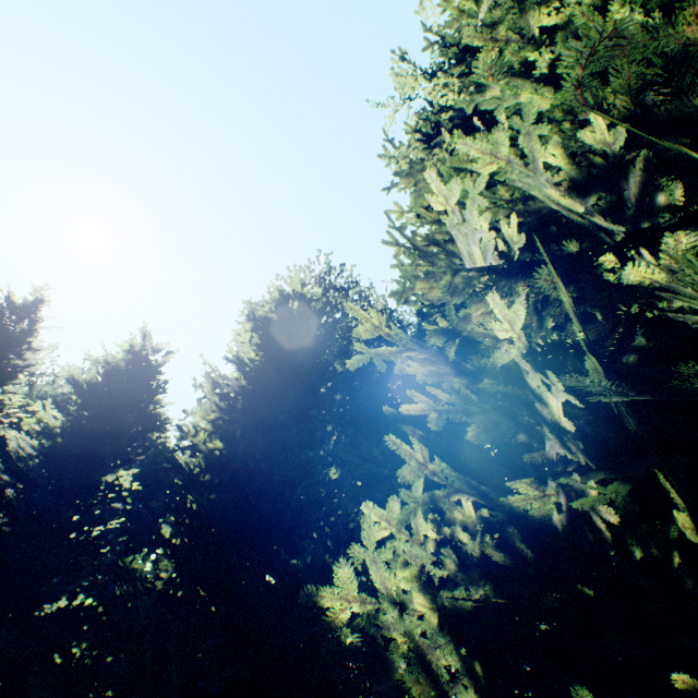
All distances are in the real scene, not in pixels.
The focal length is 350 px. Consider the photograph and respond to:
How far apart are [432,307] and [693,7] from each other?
7.07m

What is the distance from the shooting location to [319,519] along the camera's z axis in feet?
35.2

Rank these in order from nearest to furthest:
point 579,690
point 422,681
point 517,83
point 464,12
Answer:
point 579,690 → point 422,681 → point 517,83 → point 464,12

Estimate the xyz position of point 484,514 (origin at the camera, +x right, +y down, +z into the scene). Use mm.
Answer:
(1622, 1973, 4168)

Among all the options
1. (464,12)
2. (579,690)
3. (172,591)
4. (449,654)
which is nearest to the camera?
(579,690)

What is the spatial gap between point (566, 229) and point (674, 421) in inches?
142

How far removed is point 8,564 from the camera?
733cm

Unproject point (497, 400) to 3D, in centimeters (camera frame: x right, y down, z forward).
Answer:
(222, 77, 520)

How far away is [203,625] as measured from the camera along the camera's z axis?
636cm

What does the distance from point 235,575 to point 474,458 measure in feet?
19.3

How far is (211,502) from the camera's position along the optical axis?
342 inches

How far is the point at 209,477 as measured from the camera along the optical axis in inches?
343

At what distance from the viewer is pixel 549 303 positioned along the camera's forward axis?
3.55m

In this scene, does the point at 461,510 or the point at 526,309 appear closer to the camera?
the point at 526,309

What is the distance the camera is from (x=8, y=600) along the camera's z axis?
7.51 m

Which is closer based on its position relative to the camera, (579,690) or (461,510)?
(579,690)

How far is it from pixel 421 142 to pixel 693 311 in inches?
414

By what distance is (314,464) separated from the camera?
9.70m

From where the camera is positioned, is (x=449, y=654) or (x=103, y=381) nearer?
(x=449, y=654)

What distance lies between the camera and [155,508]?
31656 millimetres

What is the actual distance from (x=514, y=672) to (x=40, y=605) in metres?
10.7

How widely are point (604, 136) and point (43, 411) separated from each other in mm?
13456

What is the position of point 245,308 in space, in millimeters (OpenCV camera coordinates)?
(-4003, -1588, 13555)
